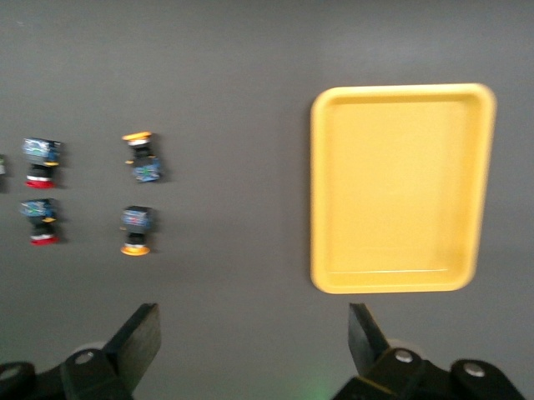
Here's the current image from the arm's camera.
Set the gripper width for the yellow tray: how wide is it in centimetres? 27.1 centimetres
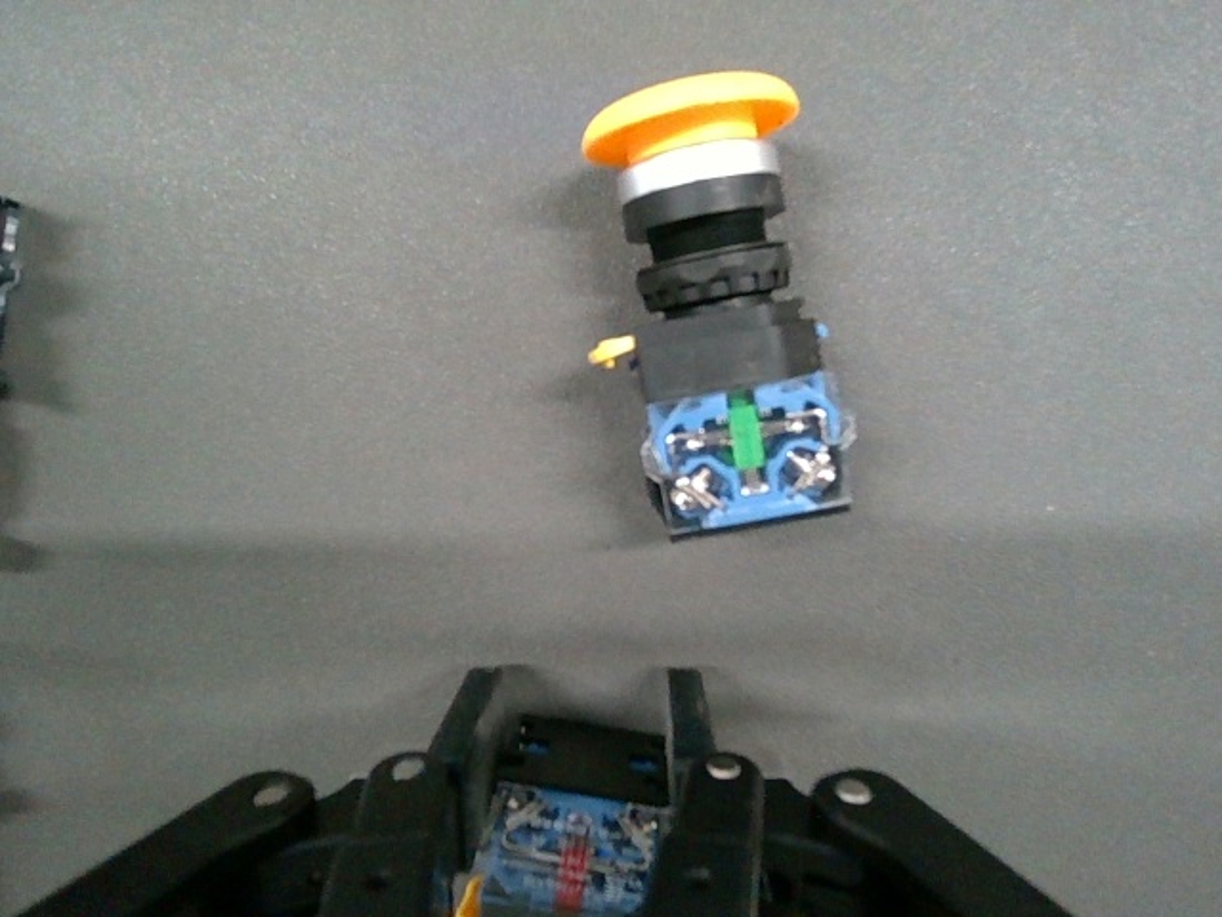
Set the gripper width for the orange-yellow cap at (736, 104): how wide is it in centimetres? 1.0 centimetres
